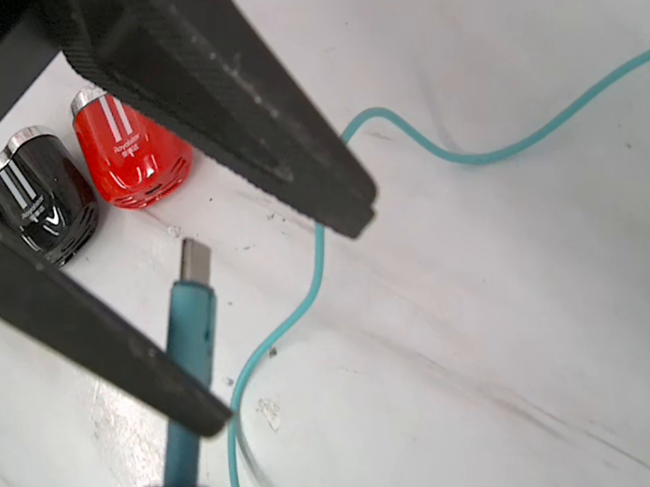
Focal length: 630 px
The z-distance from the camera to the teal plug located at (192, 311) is 94 millimeters.
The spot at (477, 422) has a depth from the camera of 270 millimeters.
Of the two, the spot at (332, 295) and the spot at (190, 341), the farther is the spot at (332, 295).
